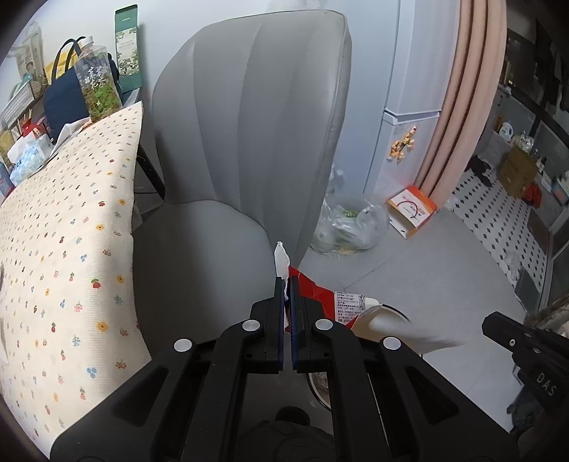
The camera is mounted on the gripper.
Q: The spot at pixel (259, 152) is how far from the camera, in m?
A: That's 0.389 m.
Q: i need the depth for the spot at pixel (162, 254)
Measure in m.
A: About 0.456 m.
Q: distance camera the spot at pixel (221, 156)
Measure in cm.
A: Close to 46.8 cm.
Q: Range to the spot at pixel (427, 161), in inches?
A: Approximately 38.2 in.
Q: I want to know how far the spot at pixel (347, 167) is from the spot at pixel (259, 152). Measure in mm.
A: Looks like 691 mm.
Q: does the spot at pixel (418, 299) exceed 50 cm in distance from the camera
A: yes
